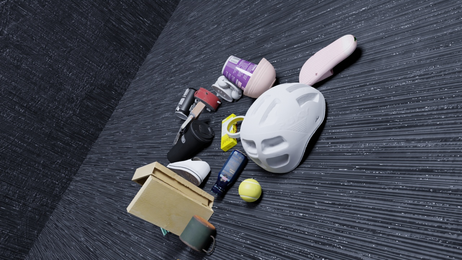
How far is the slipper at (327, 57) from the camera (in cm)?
100.8
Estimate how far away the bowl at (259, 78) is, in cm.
118.7
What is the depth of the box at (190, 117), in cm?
141.5
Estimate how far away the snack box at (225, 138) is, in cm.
124.4
